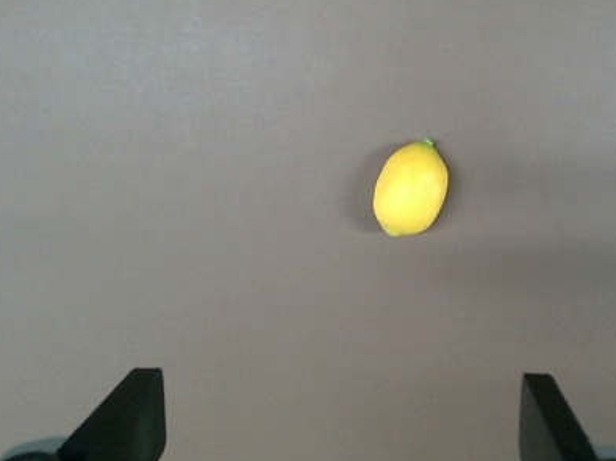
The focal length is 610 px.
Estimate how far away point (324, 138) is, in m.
0.584
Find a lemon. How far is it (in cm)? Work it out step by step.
Location: (410, 194)
Endpoints: (411, 144), (411, 233)
Span in pixels = 233 - 144 = 89 px
True span ≈ 8.0 cm
Distance = focal length × true span / span in pixels = 610 × 8.0 / 89 = 54.8 cm
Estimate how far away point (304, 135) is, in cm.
58.3
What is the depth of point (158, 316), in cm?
60.0
